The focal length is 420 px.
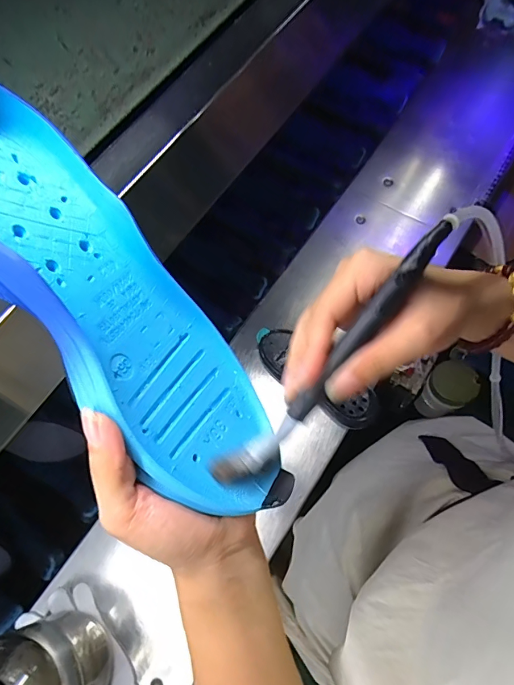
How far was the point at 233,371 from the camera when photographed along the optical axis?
0.266m

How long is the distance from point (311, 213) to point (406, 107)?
0.444m

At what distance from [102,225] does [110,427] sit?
0.109m

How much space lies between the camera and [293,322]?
755mm

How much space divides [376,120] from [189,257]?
0.625 m

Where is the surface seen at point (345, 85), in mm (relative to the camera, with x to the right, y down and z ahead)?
(219, -632, 1022)

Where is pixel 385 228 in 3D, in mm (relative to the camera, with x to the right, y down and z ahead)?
(253, -226, 821)

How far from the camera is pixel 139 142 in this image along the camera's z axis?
1.047 feet

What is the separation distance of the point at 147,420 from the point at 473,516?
277mm

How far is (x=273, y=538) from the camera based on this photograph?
0.584 m

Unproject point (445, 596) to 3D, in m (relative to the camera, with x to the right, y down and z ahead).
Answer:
(0.121, 0.163, 0.267)

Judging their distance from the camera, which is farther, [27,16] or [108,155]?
[27,16]

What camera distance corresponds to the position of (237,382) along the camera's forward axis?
266 millimetres

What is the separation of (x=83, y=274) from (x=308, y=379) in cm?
12.9

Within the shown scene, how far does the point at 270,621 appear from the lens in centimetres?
23.5

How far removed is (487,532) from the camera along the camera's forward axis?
309mm

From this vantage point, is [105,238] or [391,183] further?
[391,183]

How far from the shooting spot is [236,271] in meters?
0.856

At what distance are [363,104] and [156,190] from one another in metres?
0.609

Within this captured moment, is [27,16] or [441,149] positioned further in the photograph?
[441,149]

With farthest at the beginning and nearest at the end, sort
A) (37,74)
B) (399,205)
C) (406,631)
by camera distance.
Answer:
(399,205)
(37,74)
(406,631)

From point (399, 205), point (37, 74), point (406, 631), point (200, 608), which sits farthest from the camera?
point (399, 205)

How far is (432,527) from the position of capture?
0.336 meters
